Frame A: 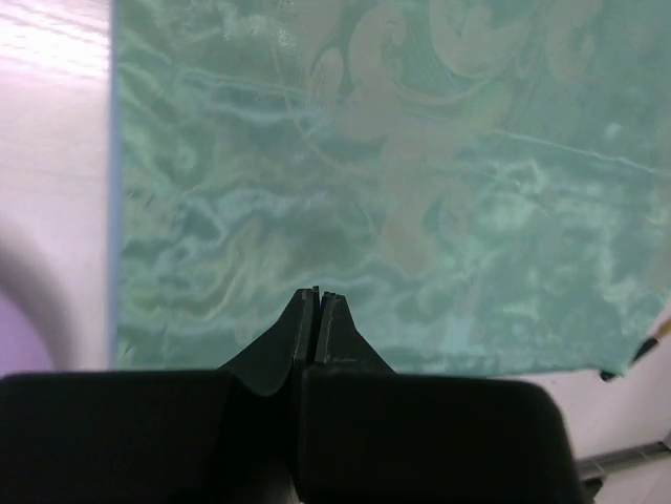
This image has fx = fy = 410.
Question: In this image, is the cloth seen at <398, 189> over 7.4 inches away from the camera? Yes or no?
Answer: Yes.

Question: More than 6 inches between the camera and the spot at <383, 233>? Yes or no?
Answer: Yes.

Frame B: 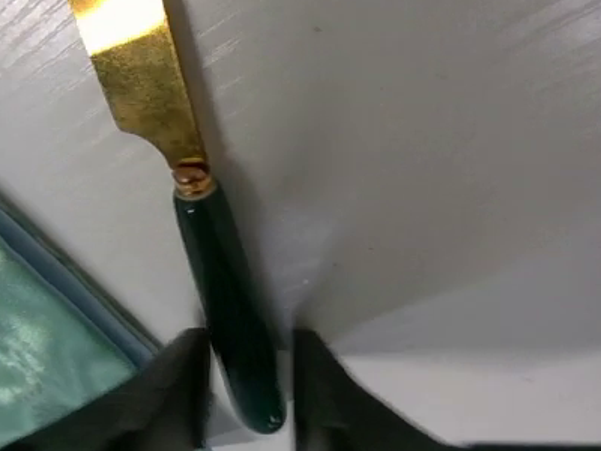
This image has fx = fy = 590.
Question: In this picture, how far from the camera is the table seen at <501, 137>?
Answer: 4.1 inches.

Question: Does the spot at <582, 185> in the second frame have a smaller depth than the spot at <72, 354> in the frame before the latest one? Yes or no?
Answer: Yes.

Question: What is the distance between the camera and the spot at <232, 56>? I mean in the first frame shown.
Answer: 8.1 inches.

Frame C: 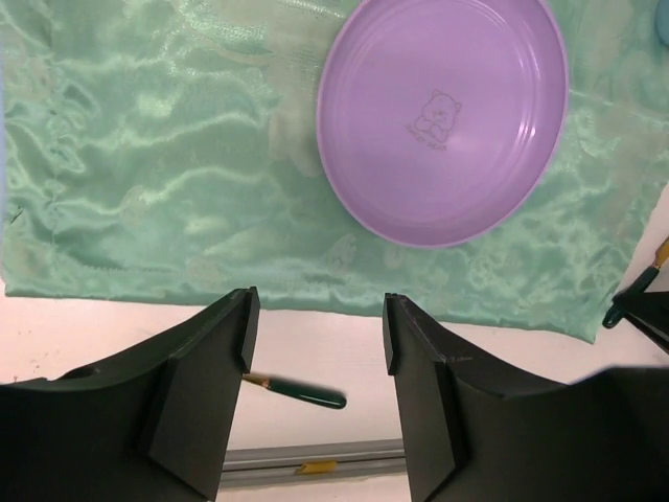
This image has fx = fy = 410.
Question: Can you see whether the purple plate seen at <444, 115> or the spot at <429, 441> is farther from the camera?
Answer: The purple plate seen at <444, 115>.

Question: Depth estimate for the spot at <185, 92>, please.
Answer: 10.6 inches.

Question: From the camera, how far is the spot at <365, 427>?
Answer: 16.8 inches.

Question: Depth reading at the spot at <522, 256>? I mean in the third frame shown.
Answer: 15.3 inches.

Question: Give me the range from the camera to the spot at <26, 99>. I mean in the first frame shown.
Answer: 7.3 inches.

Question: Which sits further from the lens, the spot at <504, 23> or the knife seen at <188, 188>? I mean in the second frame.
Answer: The knife seen at <188, 188>.

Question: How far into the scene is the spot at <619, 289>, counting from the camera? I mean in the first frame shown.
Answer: 16.7 inches.

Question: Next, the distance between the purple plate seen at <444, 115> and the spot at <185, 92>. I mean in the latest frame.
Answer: 7.5 inches.

